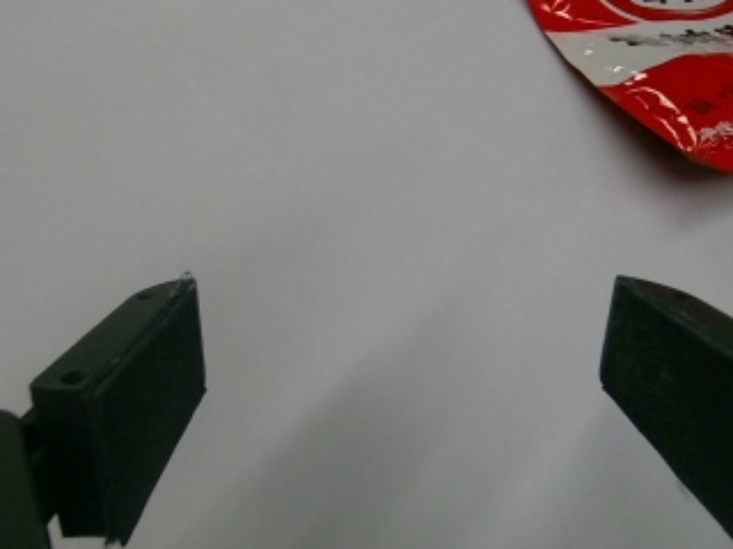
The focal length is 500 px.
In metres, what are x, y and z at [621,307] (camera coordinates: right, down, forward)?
(0.047, 0.006, 0.093)

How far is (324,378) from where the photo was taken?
151mm

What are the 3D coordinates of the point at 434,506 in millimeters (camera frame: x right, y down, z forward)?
(18, 61, 130)

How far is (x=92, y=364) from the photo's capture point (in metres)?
0.066

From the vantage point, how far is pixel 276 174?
201mm

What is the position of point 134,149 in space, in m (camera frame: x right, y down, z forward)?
(-0.101, -0.054, 0.211)

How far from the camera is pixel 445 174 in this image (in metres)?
0.200

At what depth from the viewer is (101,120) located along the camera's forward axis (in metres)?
0.224

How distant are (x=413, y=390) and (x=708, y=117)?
0.149 meters

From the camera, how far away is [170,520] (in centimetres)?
12.8

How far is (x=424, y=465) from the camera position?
5.36 inches

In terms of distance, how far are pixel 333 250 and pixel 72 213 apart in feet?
0.350

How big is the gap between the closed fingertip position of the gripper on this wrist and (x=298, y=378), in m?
0.053

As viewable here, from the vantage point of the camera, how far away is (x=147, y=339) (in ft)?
0.249

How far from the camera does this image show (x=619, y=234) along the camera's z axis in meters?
0.181

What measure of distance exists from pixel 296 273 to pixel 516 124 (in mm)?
118

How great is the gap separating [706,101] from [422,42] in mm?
130

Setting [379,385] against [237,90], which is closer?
[379,385]

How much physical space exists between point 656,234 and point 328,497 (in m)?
0.144

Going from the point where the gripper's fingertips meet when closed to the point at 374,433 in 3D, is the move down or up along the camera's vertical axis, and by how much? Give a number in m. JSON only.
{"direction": "down", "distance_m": 0.039}

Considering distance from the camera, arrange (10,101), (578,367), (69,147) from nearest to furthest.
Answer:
(578,367) → (69,147) → (10,101)

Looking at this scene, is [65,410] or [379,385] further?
[379,385]

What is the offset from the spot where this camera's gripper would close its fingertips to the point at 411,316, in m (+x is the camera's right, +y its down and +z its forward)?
(0.008, 0.007, 0.050)

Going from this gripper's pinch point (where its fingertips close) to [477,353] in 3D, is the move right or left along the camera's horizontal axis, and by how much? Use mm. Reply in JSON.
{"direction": "right", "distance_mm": 28}

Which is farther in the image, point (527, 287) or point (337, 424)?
point (527, 287)

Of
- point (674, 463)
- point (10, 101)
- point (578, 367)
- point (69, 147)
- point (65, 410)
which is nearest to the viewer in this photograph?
point (65, 410)
